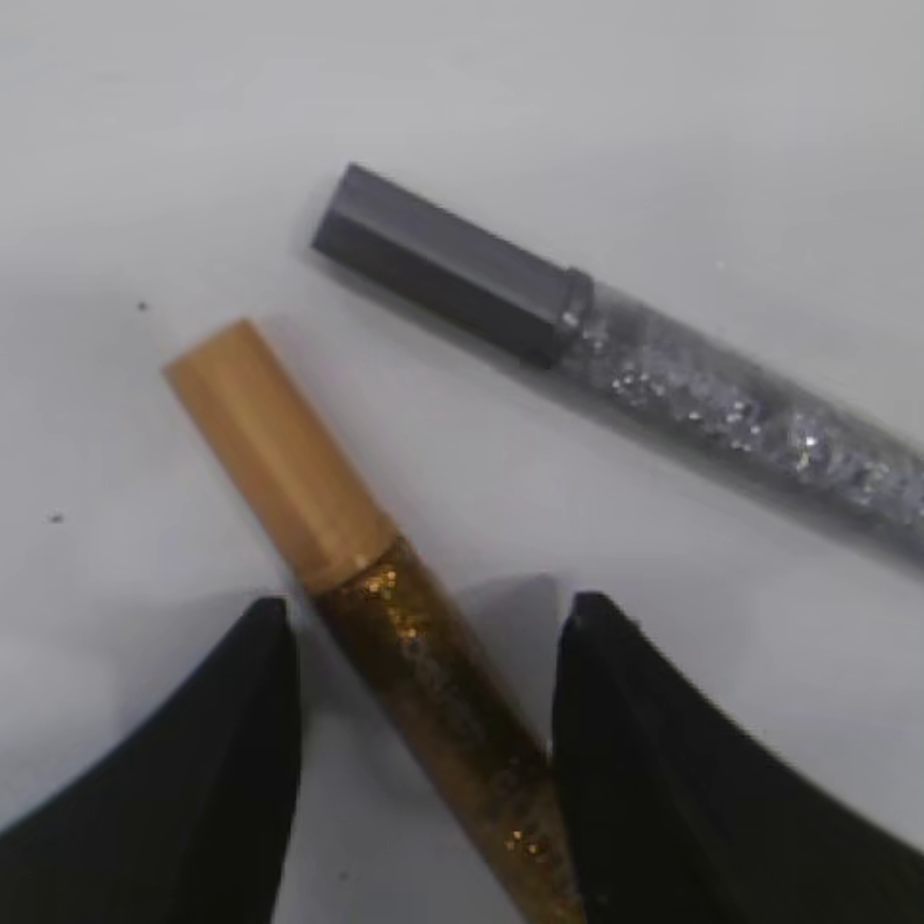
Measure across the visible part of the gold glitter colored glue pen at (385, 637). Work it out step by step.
Real size ≈ 1.4 cm
Opposite edges: (348, 663), (446, 595)
Apparent size = sqrt((446 - 348)^2 + (663 - 595)^2) = 119 px
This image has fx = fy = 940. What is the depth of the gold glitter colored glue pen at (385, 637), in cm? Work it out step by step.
Distance from the camera = focal length * real size / apparent size = 940 * 1.4 / 119 = 11.1 cm
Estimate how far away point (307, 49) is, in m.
0.118
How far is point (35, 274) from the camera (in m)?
0.116
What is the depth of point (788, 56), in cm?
12.7
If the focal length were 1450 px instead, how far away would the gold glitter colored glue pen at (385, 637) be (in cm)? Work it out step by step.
Distance from the camera = focal length * real size / apparent size = 1450 * 1.4 / 119 = 17.1 cm
